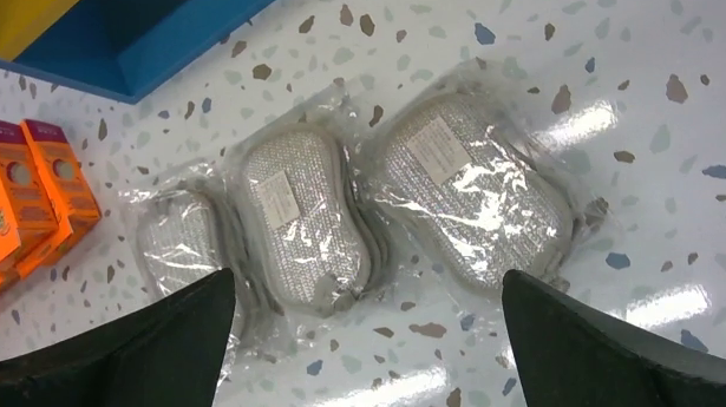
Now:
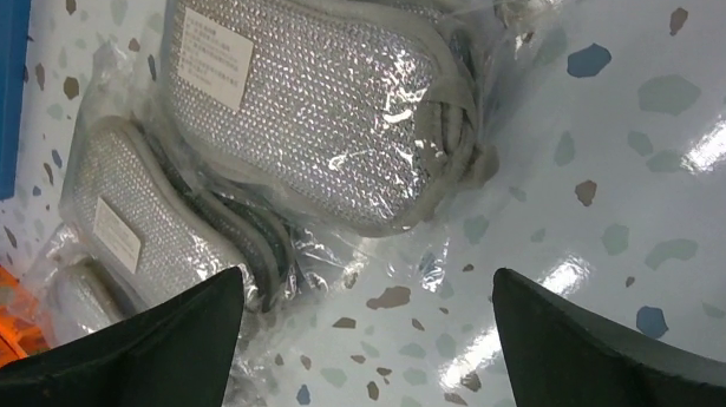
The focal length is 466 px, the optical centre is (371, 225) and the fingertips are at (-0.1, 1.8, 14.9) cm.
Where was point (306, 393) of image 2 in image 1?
[318, 367]
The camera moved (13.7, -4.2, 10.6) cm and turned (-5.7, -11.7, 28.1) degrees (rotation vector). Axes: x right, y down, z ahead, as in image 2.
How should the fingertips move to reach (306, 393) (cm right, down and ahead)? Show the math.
Match in image 1: (318, 367)
Lens distortion: small
Without the rotation = (318, 367) rotated by (5.7, 11.7, -28.1) degrees = (471, 306)
Shift in x = 471 - 306 = 165 px
Pixels from centre = 471 - 371 = 100 px
Depth = (focal length * move right - pixels from centre * move ahead) / shift = (466 * 13.7 - 100 * 10.6) / 165 = (6384.2 - 1060) / 165 = 5324.2 / 165 = 32.3 cm
Right of the camera = (x - centre x) * depth / focal length = (306 - 371) * 32.3 / 466 = -4.5 cm
Down from the camera = (y - centre y) * depth / focal length = (393 - 225) * 32.3 / 466 = 11.6 cm
From the fingertips = (right, down, depth) - fingertips = (-4.5, 11.6, 32.3) - (-0.1, 1.8, 14.9) = (-4.4, 9.8, 17.4) cm
Between the fingers? no
